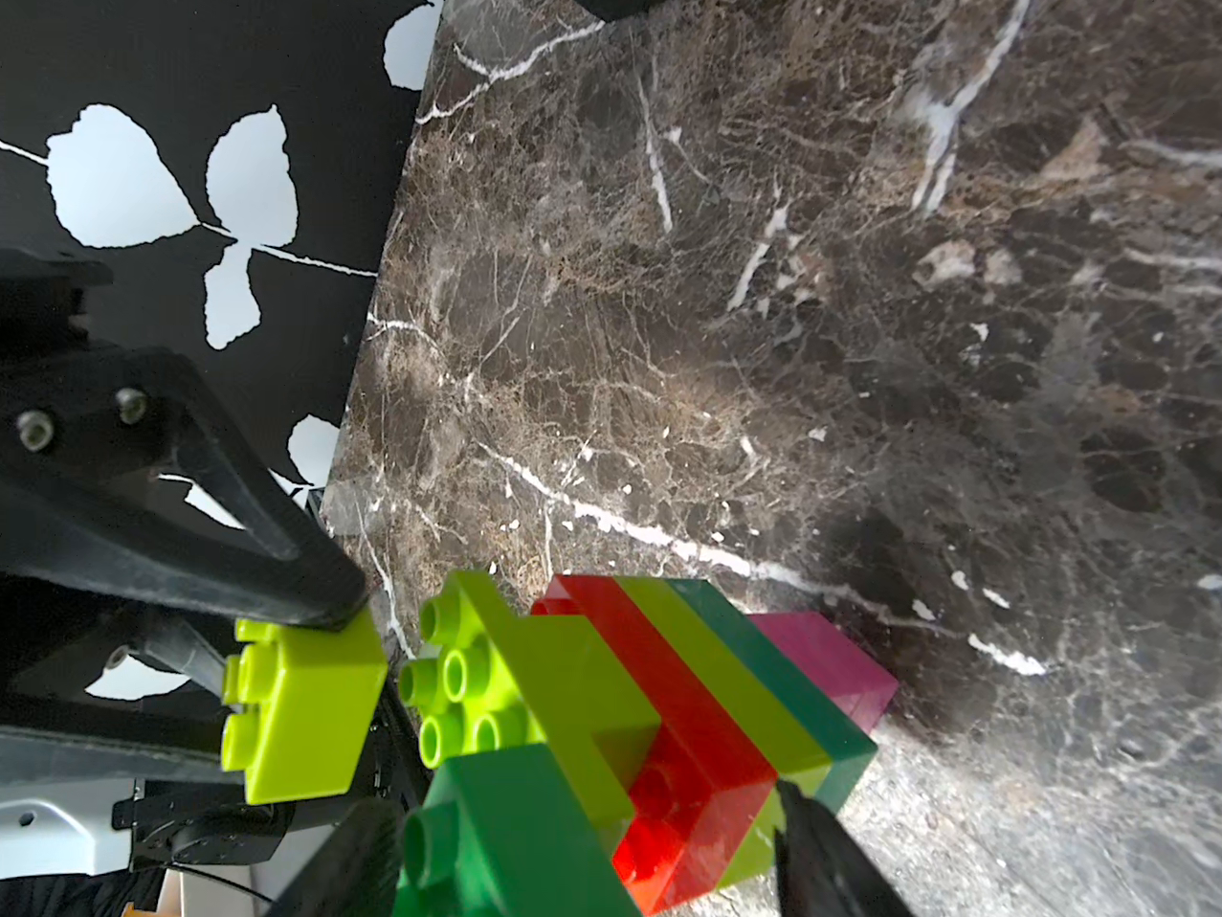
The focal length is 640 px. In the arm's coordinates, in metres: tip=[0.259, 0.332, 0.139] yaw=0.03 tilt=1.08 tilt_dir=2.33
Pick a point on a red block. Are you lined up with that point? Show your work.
Red block: pixel (705, 777)
Going straight down, the gripper lands at: (583, 824)
Gap right in the picture: about -0.005 m, ignoring height (the point only appears right of the landing spot because of the viewpoint)
Gap up in the picture: about 0.002 m
Picture right, in the arm's axes = (cos(yaw), sin(yaw)) = (cos(0.03), sin(0.03)) = (1.000, 0.030)
Picture up, in the arm's axes = (-sin(yaw), cos(yaw)) = (-0.030, 1.000)
Move = gap right * picture right + gap up * picture up = -0.005 * (1.000, 0.030) + 0.002 * (-0.030, 1.000) = (-0.005, 0.002) m
Target = tip + move = (0.259, 0.332) + (-0.005, 0.002) = (0.254, 0.334) m
Distance to move = sqrt((-0.005)^2 + 0.002^2) = 0.005 m
Lined up (within 0.02 m)? 0.005 < 0.02, so yes
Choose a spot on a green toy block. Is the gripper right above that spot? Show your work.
Green toy block: pixel (303, 682)
Going straight down, the gripper lands at: (583, 824)
Gap right in the picture: about -0.045 m
Gap up in the picture: about 0.017 m
Picture right, in the arm's axes = (cos(yaw), sin(yaw)) = (cos(0.03), sin(0.03)) = (1.000, 0.030)
Picture up, in the arm's axes = (-sin(yaw), cos(yaw)) = (-0.030, 1.000)
Move = gap right * picture right + gap up * picture up = -0.045 * (1.000, 0.030) + 0.017 * (-0.030, 1.000) = (-0.046, 0.016) m
Target = tip + move = (0.259, 0.332) + (-0.046, 0.016) = (0.213, 0.348) m
Distance to move = sqrt((-0.046)^2 + 0.016^2) = 0.049 m
Lined up (within 0.02 m)? 0.049 >= 0.02, so no
